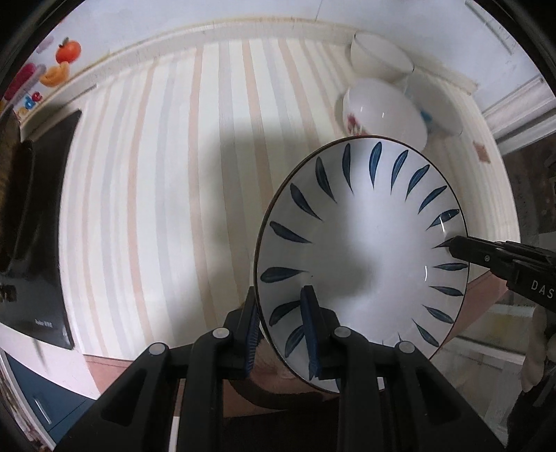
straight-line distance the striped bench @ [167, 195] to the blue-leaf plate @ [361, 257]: 23.8 cm
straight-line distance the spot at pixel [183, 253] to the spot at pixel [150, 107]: 24.5 cm
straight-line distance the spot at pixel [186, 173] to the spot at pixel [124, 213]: 10.3 cm
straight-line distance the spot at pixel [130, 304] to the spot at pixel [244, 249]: 16.7 cm
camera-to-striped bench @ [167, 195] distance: 24.6 cm
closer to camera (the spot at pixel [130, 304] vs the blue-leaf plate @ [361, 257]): the blue-leaf plate @ [361, 257]
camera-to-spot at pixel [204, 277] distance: 23.3 cm
